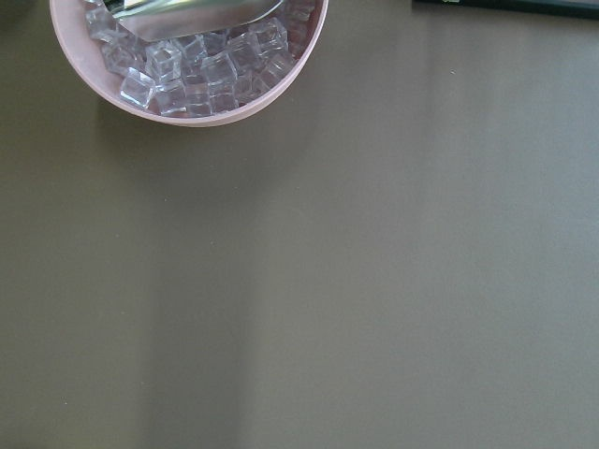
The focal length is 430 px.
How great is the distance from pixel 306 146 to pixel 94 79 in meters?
0.18

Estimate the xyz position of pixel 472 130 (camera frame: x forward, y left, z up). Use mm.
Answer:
(395, -156, 85)

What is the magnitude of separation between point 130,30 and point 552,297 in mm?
421

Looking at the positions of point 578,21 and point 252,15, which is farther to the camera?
point 578,21

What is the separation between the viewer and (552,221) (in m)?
0.39

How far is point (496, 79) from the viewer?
15.63 inches

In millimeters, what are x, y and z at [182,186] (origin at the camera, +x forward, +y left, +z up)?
(393, 107, 33)

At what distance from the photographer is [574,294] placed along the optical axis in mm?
388

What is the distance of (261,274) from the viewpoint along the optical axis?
1.278 ft

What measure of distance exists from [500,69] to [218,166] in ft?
0.90

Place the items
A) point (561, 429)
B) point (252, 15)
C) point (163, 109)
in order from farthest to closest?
point (561, 429), point (163, 109), point (252, 15)

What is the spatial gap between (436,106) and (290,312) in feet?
0.76

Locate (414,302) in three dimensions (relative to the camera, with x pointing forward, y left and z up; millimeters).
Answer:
(389, -102, -71)

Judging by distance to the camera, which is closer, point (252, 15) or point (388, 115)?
point (252, 15)

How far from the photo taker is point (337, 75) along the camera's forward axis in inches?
15.63

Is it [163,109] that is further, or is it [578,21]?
[578,21]

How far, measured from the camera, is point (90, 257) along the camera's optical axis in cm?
39.0

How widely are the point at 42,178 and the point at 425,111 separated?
13.92 inches

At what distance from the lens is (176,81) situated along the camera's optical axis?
1.148 feet

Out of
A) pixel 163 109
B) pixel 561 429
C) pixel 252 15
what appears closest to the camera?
pixel 252 15

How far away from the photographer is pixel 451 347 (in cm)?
38.7

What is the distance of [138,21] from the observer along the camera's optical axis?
0.33 metres

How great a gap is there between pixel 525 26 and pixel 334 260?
0.917 feet
